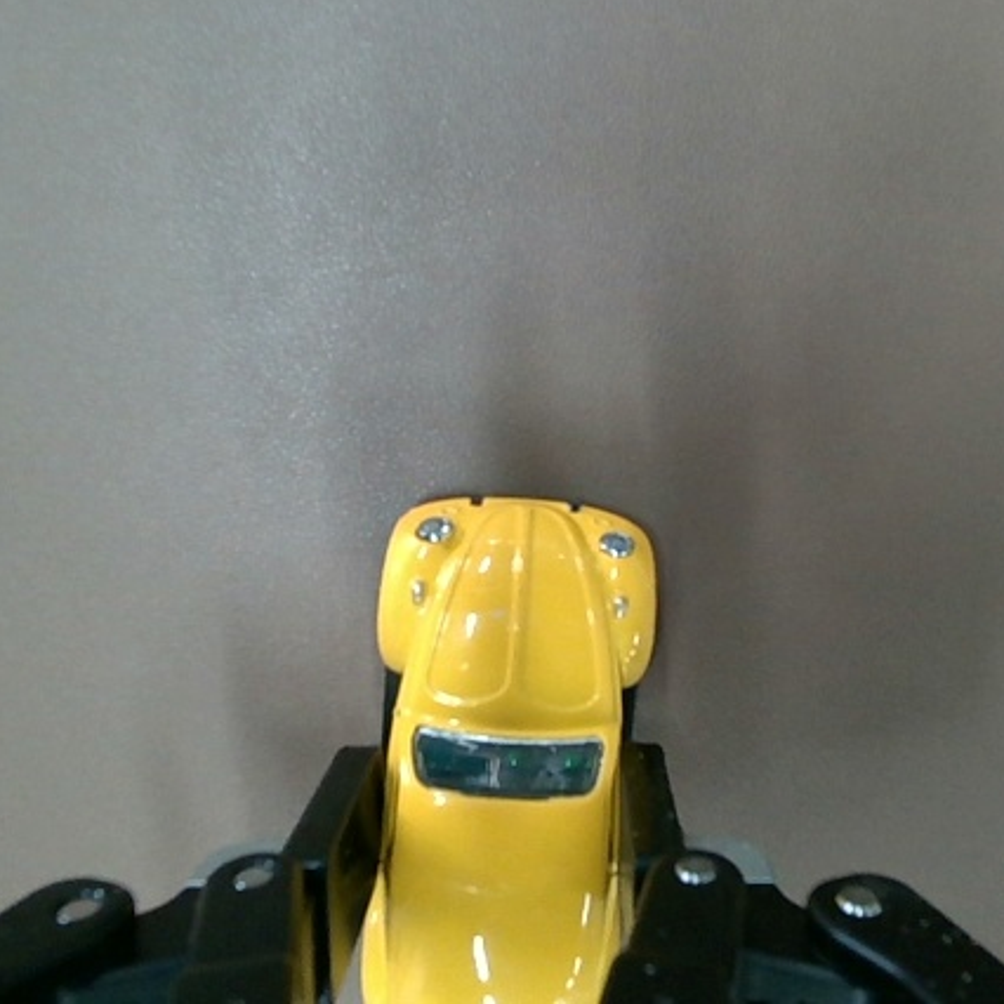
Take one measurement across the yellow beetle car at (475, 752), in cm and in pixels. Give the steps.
Actual span ≈ 3.6 cm
Opposite edges: (388, 748), (619, 759)
Span in the image = √((619 − 388)² + (759 − 748)²) = 231 px
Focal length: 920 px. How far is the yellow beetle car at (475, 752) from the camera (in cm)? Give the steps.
Distance from the camera = focal length × actual span / span in the image = 920 × 3.6 / 231 = 14.3 cm
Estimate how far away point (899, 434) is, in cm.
16.5
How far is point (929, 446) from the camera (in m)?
0.165
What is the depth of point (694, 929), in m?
0.102
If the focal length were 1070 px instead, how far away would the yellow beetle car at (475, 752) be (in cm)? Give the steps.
Distance from the camera = focal length × actual span / span in the image = 1070 × 3.6 / 231 = 16.7 cm
